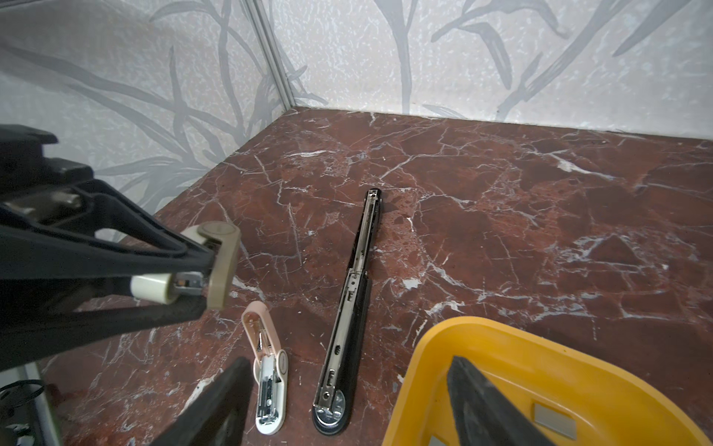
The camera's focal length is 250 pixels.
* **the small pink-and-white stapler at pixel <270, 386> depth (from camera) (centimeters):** 25
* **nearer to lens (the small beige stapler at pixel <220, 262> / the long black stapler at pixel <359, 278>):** small beige stapler
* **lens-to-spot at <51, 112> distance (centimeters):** 44
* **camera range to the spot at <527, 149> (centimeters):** 41
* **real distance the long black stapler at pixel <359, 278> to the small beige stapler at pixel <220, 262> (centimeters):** 18
